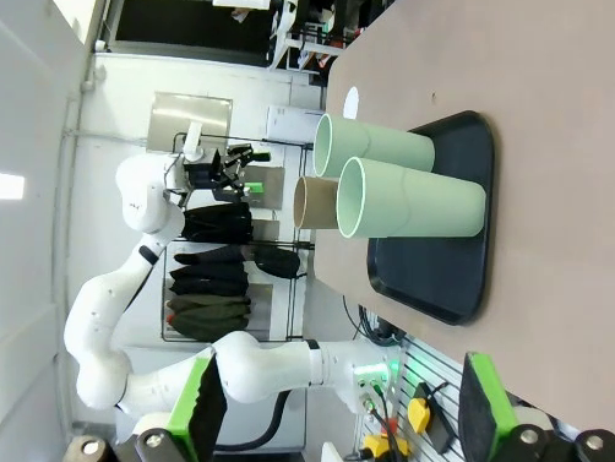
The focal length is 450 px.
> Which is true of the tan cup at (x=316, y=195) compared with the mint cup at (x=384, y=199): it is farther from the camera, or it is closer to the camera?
farther
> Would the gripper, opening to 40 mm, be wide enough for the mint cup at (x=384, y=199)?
No.
